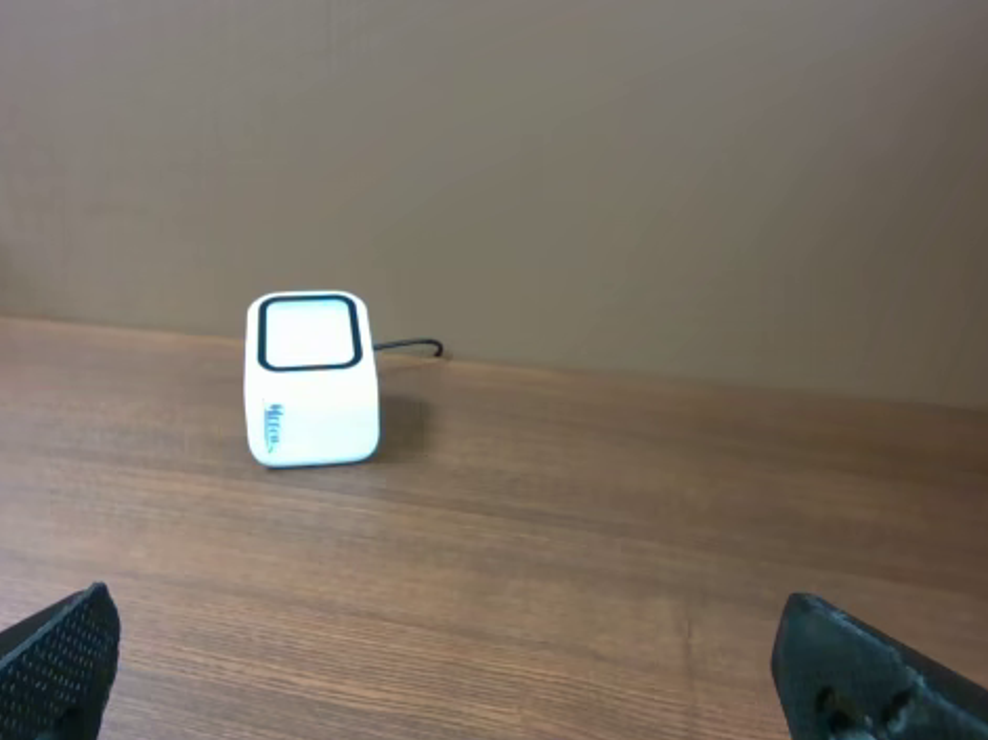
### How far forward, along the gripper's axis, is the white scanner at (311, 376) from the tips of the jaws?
34.5 centimetres

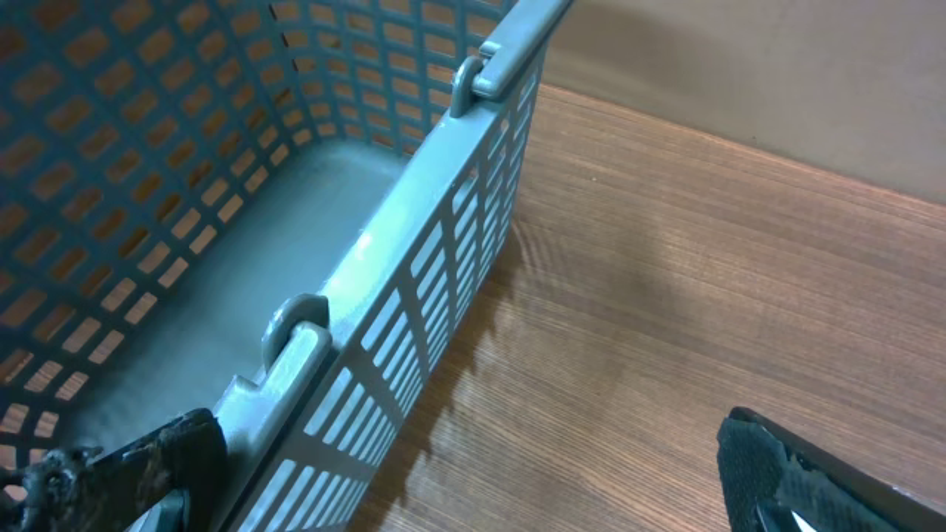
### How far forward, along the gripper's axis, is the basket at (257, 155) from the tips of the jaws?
35.8 centimetres

